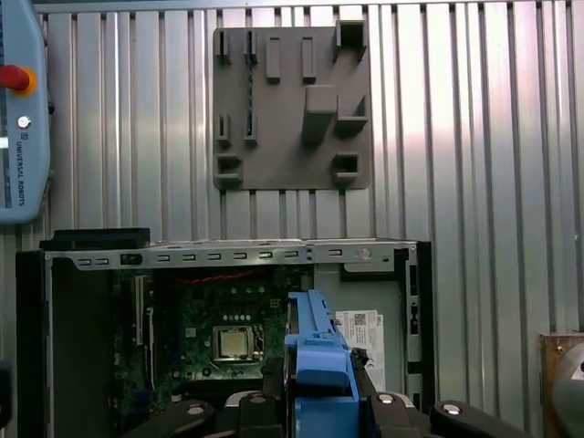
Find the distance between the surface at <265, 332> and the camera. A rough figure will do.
18 in
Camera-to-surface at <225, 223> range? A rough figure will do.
19 in
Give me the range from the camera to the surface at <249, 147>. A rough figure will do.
19 in
